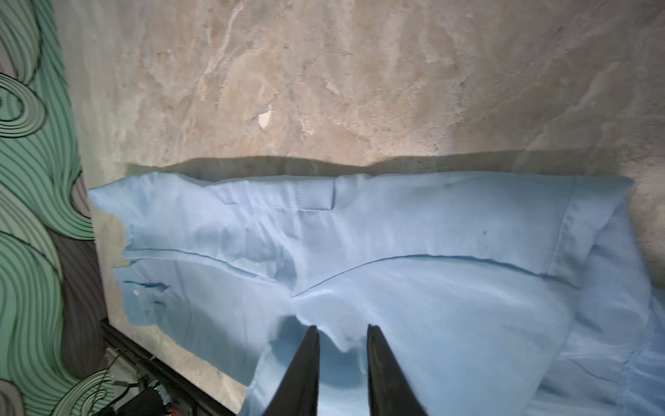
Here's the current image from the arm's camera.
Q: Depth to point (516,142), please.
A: 150 mm
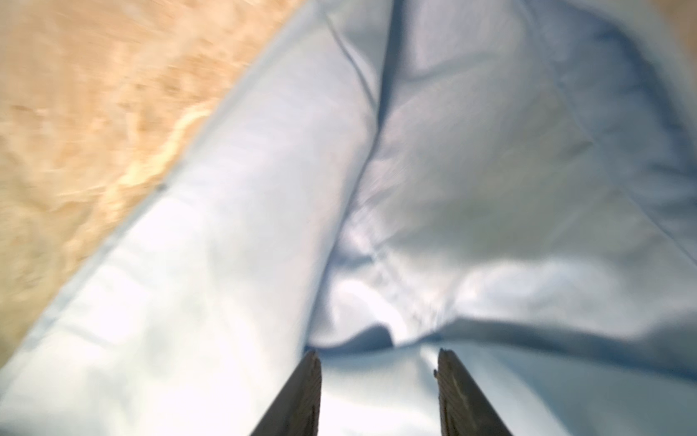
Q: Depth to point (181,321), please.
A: 203 mm
